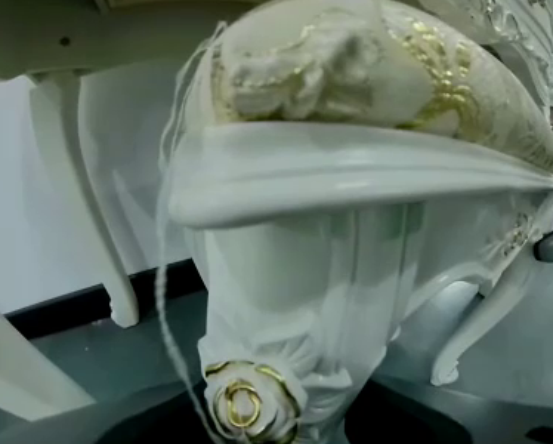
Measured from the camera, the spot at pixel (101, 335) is 39cm away.
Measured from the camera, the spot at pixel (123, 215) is 40cm away.
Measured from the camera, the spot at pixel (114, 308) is 40cm away.
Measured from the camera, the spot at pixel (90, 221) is 33cm away.
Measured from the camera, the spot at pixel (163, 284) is 46cm away.
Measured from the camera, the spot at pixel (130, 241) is 42cm away.
